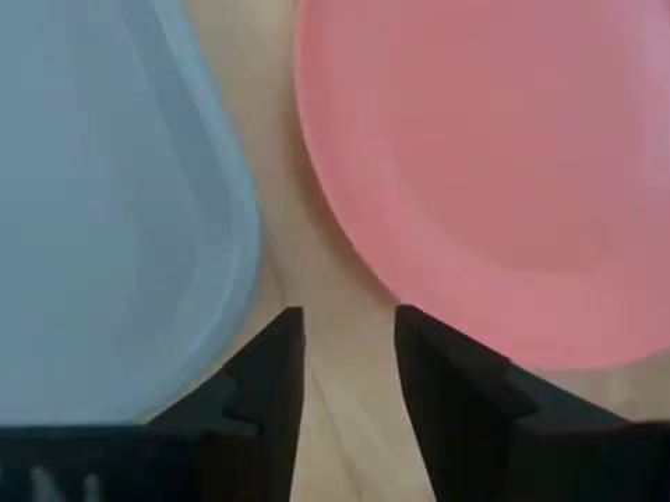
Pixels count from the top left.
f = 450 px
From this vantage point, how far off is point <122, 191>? ~16.5 centimetres
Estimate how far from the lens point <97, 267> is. ~16.2 centimetres
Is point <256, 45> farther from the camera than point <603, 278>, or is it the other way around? Point <603, 278>
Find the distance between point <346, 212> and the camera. ~18.2 centimetres
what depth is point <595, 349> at ~20.9 centimetres
